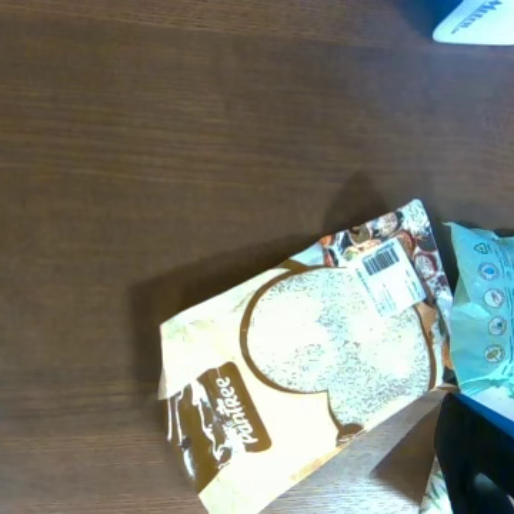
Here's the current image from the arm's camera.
[INFO] distance from fingertips to the coffee pouch seen at (307,356) (millimetres): 242
